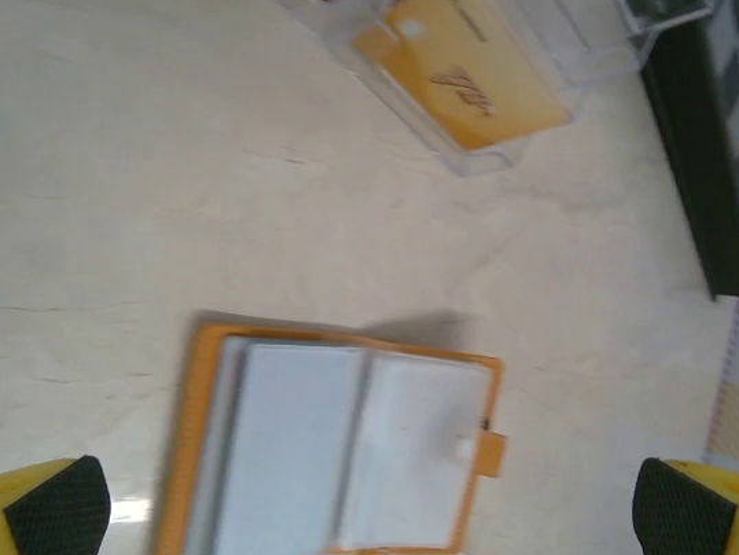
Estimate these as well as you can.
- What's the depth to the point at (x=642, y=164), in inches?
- Close to 16 in.
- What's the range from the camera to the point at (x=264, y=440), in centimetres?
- Roughly 21 cm from the viewpoint.
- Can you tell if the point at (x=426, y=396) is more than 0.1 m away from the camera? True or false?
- true
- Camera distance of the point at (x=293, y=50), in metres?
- Roughly 0.21 m.
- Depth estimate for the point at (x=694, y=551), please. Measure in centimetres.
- I'd estimate 8 cm.
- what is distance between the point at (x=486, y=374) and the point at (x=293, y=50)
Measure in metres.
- About 0.17 m.
